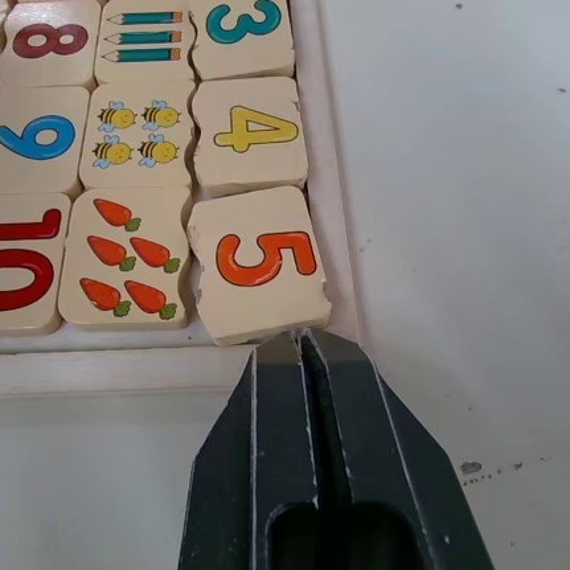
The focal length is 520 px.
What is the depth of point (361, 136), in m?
0.133
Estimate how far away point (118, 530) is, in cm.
9.8
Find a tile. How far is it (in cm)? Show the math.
Pixel: (253, 241)
Edges: (202, 276), (317, 253)
Apparent size = √((317 - 202)² + (276 - 253)²) = 117 px
Actual size ≈ 2.6 cm
Depth = focal length · actual size / apparent size = 520 · 2.6 / 117 = 11.6 cm
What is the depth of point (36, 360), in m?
0.108
